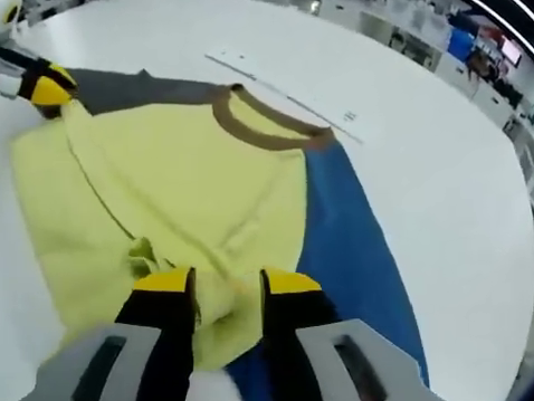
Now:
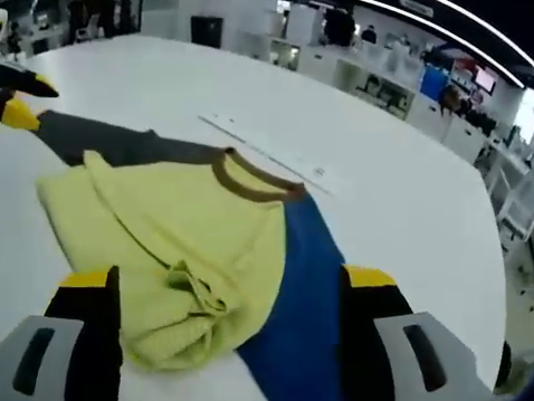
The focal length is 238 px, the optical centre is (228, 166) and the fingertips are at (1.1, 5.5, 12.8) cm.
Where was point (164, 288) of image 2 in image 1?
[128, 273]
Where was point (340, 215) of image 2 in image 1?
[376, 170]
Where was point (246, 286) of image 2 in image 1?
[242, 273]
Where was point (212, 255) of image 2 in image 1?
[199, 227]
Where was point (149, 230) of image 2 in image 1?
[123, 195]
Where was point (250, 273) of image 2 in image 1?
[252, 250]
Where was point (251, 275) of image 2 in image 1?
[254, 253]
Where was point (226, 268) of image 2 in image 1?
[214, 248]
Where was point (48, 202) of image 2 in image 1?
[16, 165]
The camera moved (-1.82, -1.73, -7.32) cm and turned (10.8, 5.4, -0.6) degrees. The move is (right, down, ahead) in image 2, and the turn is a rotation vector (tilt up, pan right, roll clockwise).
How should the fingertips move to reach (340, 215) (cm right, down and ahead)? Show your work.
In image 1: (376, 170)
Lens distortion: too large to triangulate
Estimated depth ≈ 28.6 cm
Right of the camera ≈ 14.8 cm
Down from the camera ≈ 6.5 cm
Offset = (right, down, depth) - fingertips = (14.8, 6.5, 28.6) - (1.1, 5.5, 12.8) = (13.7, 1.0, 15.8) cm
Between the fingers? no
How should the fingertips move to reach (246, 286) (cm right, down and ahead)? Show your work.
In image 1: (242, 273)
Lens distortion: too large to triangulate
Estimated depth ≈ 19.0 cm
Right of the camera ≈ 1.6 cm
Down from the camera ≈ 10.6 cm
Offset = (right, down, depth) - fingertips = (1.6, 10.6, 19.0) - (1.1, 5.5, 12.8) = (0.5, 5.1, 6.2) cm
Between the fingers? no
